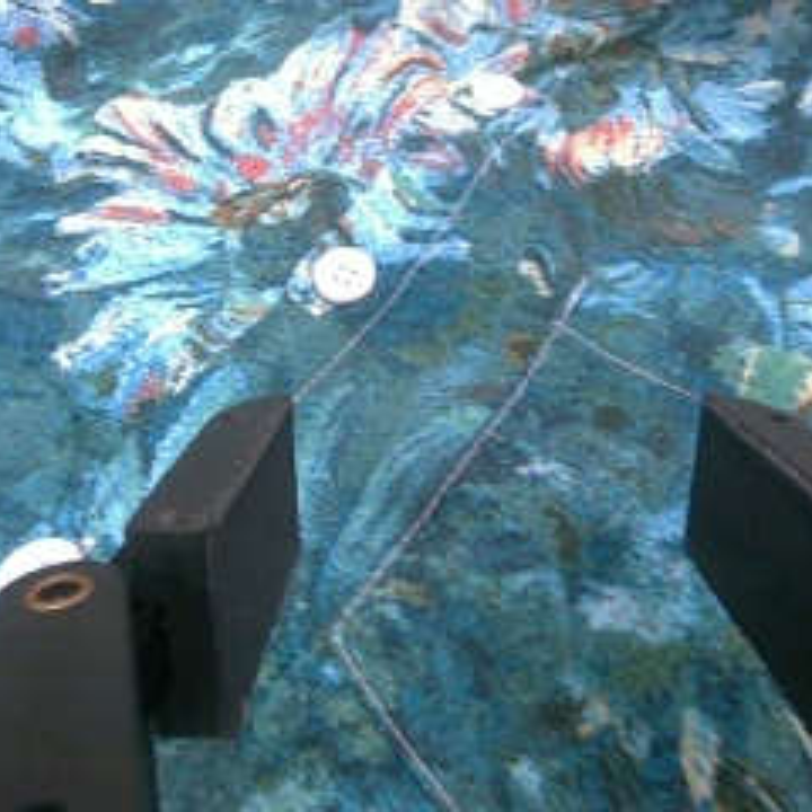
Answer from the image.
Q: What's the depth of the fabric at (42, 187) in this frame? Roughly is fine.
A: The depth is 7 inches.
Q: Checking: how far is the fabric at (42, 187) from the white button at (346, 272)? Roughly is fine.
A: I'd say 3 inches.
